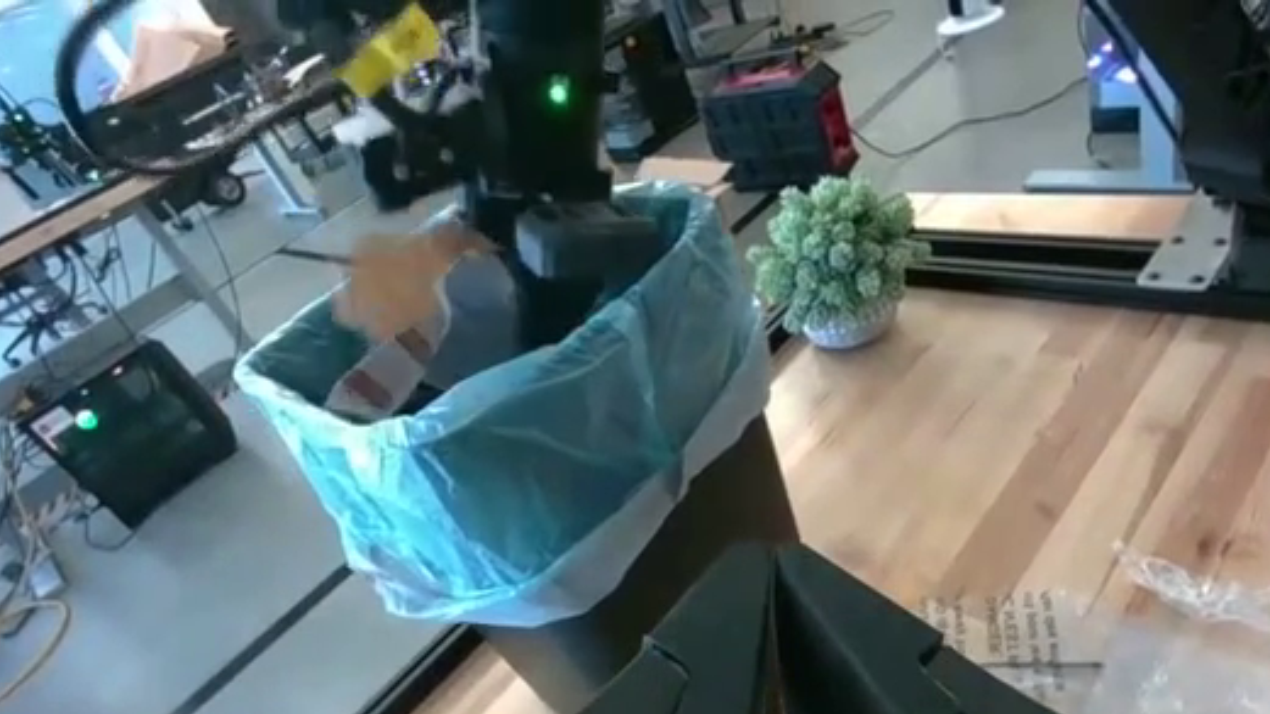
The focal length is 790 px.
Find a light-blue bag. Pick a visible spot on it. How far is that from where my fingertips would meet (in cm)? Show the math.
Where the fingertips would meet: at (761, 583), depth: about 11.0 cm
Light-blue bag: at (500, 495), depth: about 29.2 cm
Forward = object depth - fingertip depth = 29.2 - 11.0 = 18.2 cm
Right of the fingertips: about -7.9 cm
Down from the fingertips: about 0.0 cm
Total distance = sqrt(forward^2 + right^2 + down^2) = sqrt(18.2^2 + (-7.9)^2 + 0.0^2) = 19.8 cm
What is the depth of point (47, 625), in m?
2.422
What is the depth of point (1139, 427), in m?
0.542
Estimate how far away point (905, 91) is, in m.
3.152
